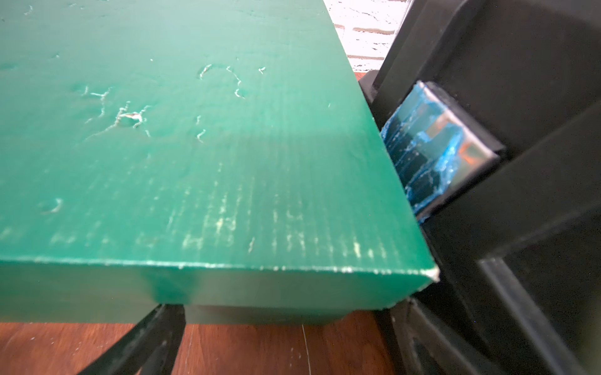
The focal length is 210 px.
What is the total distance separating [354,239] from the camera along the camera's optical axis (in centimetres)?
7.1

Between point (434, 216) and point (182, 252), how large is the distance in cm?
10.3

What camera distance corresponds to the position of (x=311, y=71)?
0.438 feet

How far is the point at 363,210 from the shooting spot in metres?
0.08

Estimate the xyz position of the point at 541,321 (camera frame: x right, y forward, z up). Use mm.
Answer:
(79, 66, -40)

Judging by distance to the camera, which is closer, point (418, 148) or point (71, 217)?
point (71, 217)

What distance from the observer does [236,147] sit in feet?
0.29

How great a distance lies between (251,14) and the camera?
0.17m

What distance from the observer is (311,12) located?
0.637 ft

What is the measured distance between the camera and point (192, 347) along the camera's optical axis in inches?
5.12

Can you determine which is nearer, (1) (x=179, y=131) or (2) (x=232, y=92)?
(1) (x=179, y=131)

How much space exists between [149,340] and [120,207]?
1.75 inches

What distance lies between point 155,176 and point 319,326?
137mm

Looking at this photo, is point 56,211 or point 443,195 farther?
point 443,195

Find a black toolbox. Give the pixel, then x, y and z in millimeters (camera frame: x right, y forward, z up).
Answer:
[520,162], at (73, 68, 7)

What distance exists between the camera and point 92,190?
0.07m

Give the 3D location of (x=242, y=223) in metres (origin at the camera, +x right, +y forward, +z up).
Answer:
(-0.016, 0.069, -0.012)

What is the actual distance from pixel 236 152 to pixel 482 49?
105 mm
